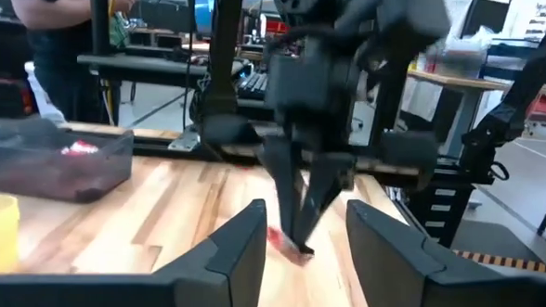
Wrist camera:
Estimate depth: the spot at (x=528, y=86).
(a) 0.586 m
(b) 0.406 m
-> (a)
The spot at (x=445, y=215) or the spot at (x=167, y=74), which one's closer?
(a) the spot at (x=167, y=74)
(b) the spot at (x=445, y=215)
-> (b)
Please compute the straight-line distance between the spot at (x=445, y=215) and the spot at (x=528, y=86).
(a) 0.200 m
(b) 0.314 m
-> (b)
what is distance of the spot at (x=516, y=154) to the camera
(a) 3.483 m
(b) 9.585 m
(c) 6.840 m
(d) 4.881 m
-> (a)
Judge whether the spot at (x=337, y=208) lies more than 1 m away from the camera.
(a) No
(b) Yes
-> (a)
